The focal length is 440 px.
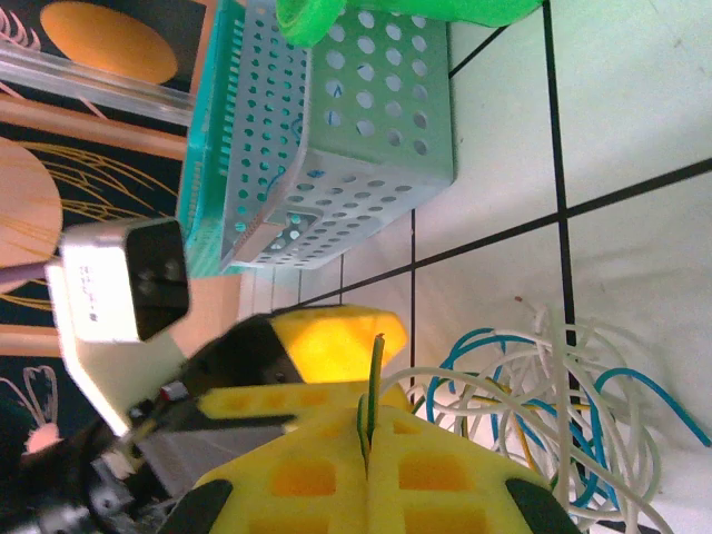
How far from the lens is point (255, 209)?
373mm

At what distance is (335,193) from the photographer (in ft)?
0.721

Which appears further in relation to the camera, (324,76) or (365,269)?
(365,269)

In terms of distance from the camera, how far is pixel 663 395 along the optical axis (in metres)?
0.121

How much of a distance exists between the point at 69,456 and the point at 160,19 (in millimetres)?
615

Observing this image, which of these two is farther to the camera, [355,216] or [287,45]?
[287,45]

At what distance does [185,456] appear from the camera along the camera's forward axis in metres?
0.126

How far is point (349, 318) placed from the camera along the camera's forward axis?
20.2 centimetres

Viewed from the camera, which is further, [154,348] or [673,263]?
[154,348]

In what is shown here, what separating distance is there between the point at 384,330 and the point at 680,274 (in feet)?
0.376

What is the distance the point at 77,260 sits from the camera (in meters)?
0.153

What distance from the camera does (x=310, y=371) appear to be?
20.7 cm

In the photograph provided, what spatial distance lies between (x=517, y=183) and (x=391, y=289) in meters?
0.108

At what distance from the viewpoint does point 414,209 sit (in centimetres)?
25.5

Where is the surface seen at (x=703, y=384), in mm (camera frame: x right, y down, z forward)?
(91, 30, 114)

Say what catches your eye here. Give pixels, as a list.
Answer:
- thin green wire (374, 373)

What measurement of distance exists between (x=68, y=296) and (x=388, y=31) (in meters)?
0.184

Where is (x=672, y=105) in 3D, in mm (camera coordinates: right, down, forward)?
(94, -50, 130)
